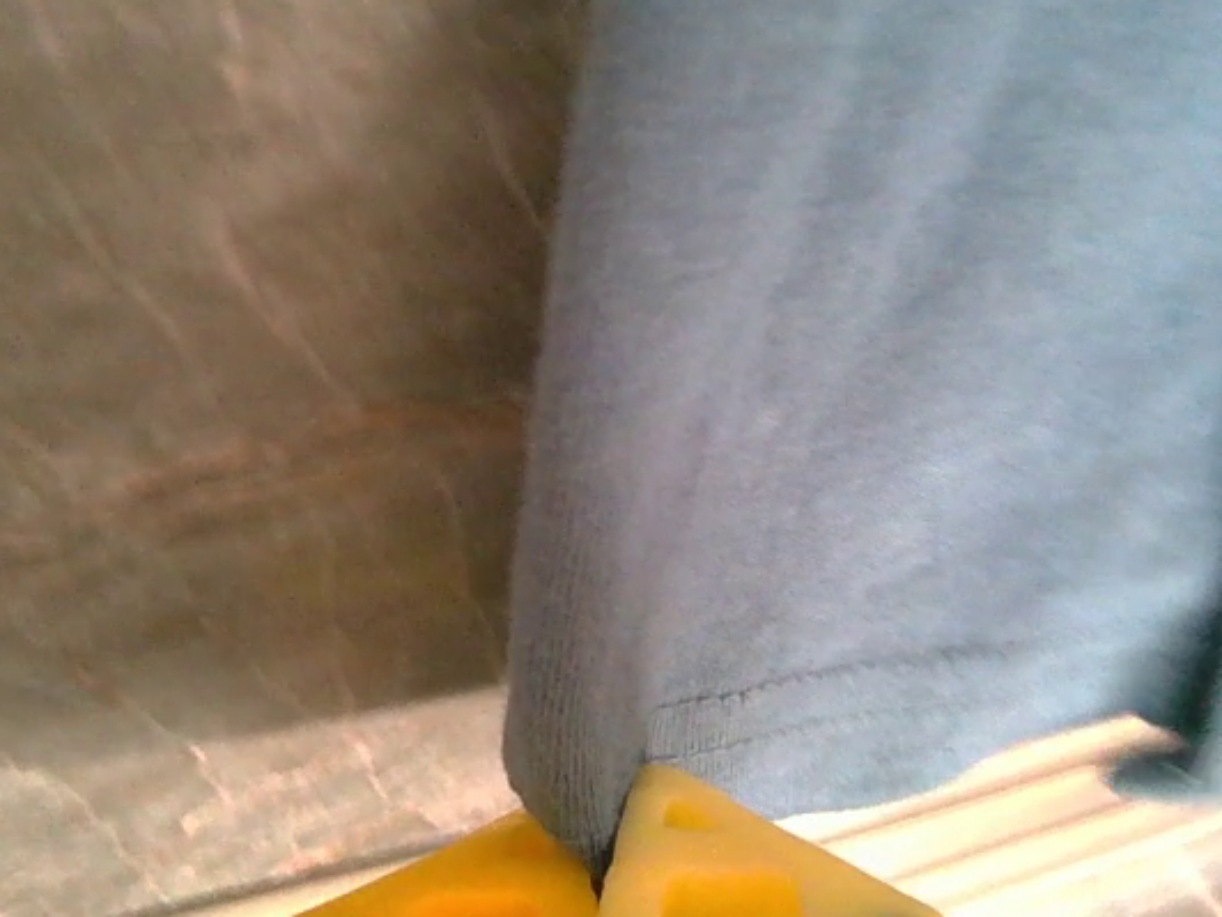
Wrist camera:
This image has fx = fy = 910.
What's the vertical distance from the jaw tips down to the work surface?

2.2 cm

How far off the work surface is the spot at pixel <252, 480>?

0.0 cm

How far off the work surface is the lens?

6.6 cm

